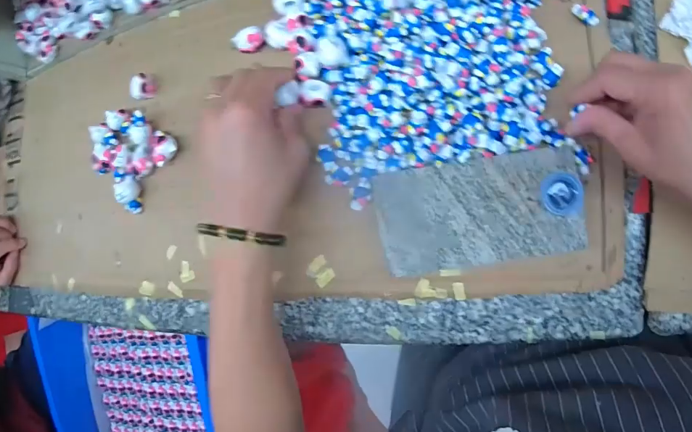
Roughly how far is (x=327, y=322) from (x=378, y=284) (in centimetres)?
6.0

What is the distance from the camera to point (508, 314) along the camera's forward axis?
32.6 centimetres

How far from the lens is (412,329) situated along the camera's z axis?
346 millimetres

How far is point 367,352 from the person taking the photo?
515 mm

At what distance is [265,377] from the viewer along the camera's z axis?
0.287 meters

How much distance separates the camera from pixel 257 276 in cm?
28.8

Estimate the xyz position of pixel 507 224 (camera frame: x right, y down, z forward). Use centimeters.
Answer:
(11.1, 0.5, 29.6)

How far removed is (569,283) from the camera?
30.3cm

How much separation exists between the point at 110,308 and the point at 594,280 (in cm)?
47.4

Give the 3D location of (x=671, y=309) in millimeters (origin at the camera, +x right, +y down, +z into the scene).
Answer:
(258, 73, 282)

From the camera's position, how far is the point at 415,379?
17.55 inches

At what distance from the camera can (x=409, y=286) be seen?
1.101ft

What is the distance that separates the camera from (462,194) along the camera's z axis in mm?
307

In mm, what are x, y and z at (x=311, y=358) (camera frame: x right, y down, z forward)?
(-87, 341, 1040)
